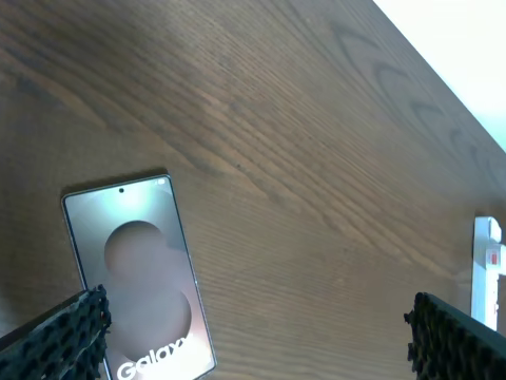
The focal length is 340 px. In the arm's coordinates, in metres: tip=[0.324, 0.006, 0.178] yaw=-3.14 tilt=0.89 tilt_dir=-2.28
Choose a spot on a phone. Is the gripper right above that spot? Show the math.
Phone: pixel (132, 254)
Spot straight below the gripper: (98, 272)
Gap right in the picture ~ 0.021 m
Gap up in the picture ~ 0.012 m
Picture right, in the arm's axes = (cos(yaw), sin(yaw)) = (cos(-3.14), sin(-3.14)) = (-1.000, -0.002)
Picture up, in the arm's axes = (-sin(yaw), cos(yaw)) = (0.002, -1.000)
Move = gap right * picture right + gap up * picture up = 0.021 * (-1.000, -0.002) + 0.012 * (0.002, -1.000) = (-0.021, -0.012) m
Goal = tip + move = (0.324, 0.006) + (-0.021, -0.012) = (0.303, -0.006) m
Length of the move = sqrt((-0.021)**2 + (-0.012)**2) = 0.024 m
Lined up (within 0.02 m)? 0.024 >= 0.02, so no
